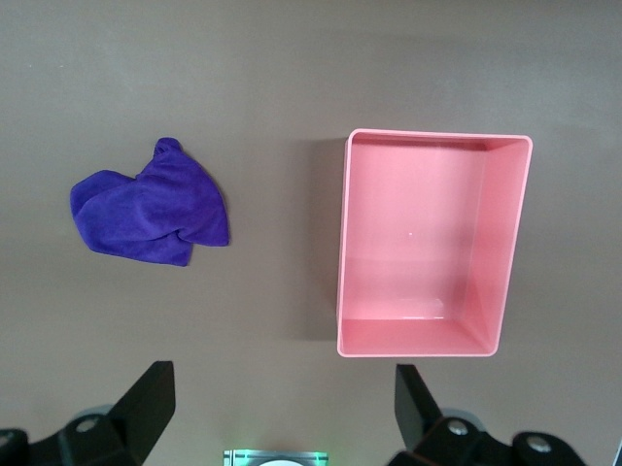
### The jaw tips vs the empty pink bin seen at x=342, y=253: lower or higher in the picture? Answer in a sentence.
In the picture, the jaw tips appear lower than the empty pink bin seen at x=342, y=253.

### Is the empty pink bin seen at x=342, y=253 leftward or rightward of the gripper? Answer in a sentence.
From the hand's current position, the empty pink bin seen at x=342, y=253 is to the right.

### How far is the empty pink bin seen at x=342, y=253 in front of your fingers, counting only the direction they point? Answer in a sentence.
Looking down the gripper's axis, the fingertips are behind the empty pink bin seen at x=342, y=253 by 351 millimetres.

